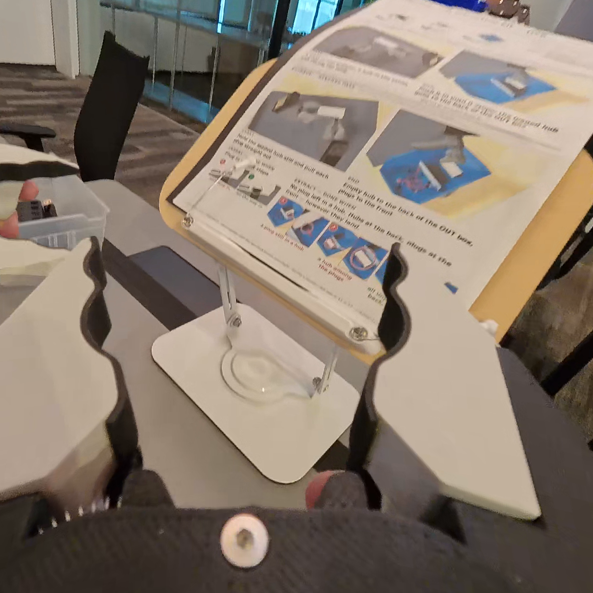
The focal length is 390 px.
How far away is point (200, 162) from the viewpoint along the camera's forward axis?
1.305ft

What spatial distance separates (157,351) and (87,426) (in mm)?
405

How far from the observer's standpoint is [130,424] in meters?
0.074

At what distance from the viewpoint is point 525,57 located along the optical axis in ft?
1.326

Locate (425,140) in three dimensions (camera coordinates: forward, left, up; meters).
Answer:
(0.347, -0.108, 0.136)

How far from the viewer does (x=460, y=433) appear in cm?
7.4

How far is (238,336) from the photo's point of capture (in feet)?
1.641

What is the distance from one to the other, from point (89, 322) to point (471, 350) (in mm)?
88

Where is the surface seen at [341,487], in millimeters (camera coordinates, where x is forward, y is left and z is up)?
(62, -6, -29)

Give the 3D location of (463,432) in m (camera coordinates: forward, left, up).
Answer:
(0.074, -0.028, -0.023)

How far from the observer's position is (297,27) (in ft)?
14.877

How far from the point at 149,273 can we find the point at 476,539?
22.27 inches

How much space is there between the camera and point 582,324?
101.65 inches

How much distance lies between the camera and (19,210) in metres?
0.526

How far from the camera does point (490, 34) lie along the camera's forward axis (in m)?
0.442
